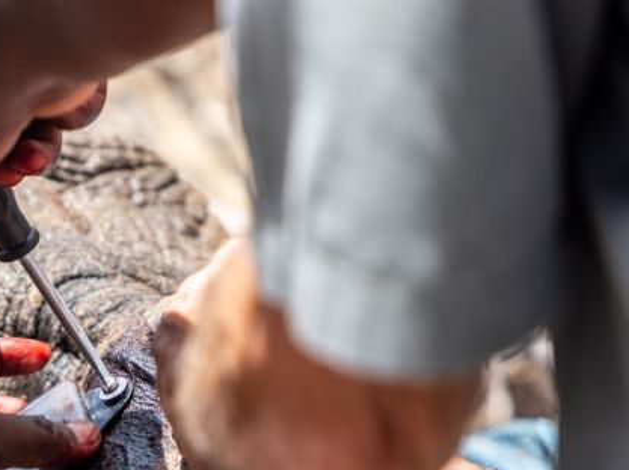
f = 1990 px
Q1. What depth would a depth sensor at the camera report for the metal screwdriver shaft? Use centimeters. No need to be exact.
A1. 99 cm

